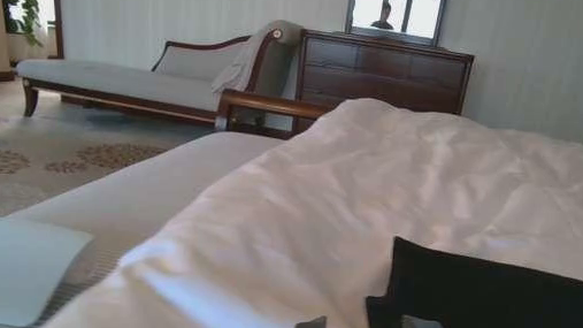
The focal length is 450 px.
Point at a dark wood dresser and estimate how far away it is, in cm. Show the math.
Pixel: (413, 77)
Opposite edges: (299, 64), (466, 88)
Size in pixels = √((466 - 299)² + (88 - 64)²) = 169 px
Physical size ≈ 115.0 cm
Distance from the camera = focal length · physical size / size in pixels = 450 · 115.0 / 169 = 306.2 cm
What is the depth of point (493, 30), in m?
3.311
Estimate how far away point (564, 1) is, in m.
3.182
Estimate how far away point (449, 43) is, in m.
3.381
